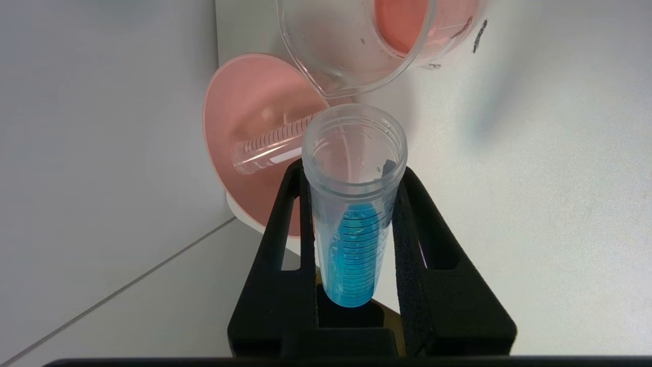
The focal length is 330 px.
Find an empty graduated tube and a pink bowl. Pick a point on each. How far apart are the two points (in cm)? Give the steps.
Empty graduated tube: at (272, 148), depth ≈ 28.3 cm
Pink bowl: at (244, 101), depth ≈ 29.2 cm
Gap across the image ≈ 5.0 cm
Depth gap = 29.2 - 28.3 = 0.9 cm
Distance = √(gap across the image² + depth gap²) = √(5.0² + 0.9²) = 5.1 cm
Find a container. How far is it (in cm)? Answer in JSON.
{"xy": [352, 56], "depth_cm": 21.0}
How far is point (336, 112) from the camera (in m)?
0.118
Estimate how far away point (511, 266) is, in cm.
26.5
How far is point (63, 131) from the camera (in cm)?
25.5
